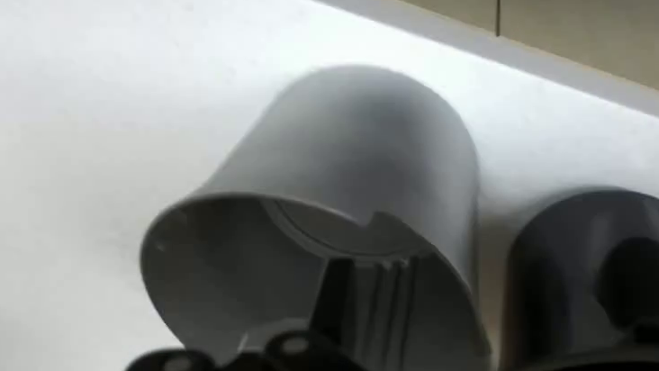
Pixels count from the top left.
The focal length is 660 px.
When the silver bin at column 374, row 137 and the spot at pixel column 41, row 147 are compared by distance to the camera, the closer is the silver bin at column 374, row 137.
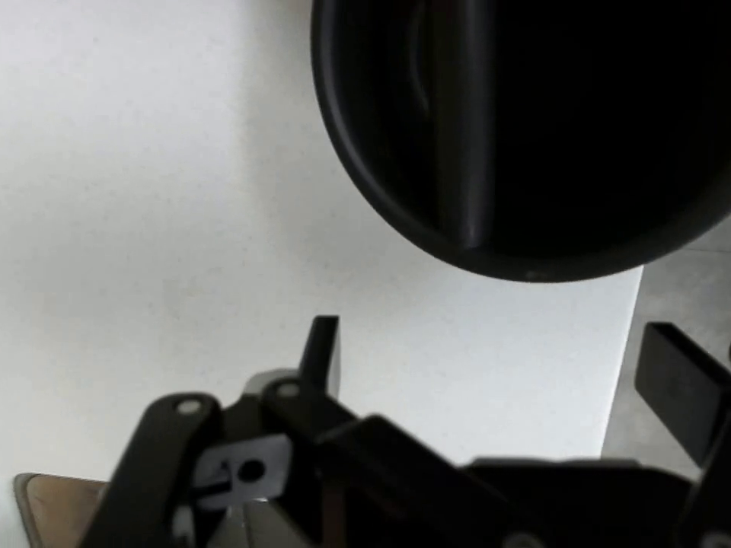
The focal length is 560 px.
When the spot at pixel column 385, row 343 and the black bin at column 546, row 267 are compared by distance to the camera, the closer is the black bin at column 546, row 267.
